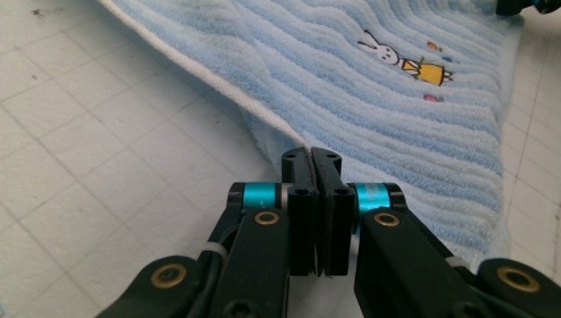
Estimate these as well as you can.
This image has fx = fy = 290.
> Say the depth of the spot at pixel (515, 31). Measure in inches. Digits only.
9.4
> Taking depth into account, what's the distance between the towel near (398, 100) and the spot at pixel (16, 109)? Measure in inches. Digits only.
6.9
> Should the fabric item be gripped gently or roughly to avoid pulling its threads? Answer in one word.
Gently
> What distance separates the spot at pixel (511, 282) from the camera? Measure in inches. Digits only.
2.1
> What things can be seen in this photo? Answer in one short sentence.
A black gripper, a light blue embroidered towel, a pale surface with grid lines, and part of a dark object in the top right corner are in view.
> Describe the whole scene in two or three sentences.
A black gripper with shiny blue-green parts is at the bottom of the view, its jaws at the edge of a light blue ribbed towel. The towel has a small embroidered animal in yellow clothing and lies over a pale surface marked with a grid of lines. Part of another dark object shows in the top right corner.
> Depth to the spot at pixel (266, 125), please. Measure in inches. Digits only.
4.2
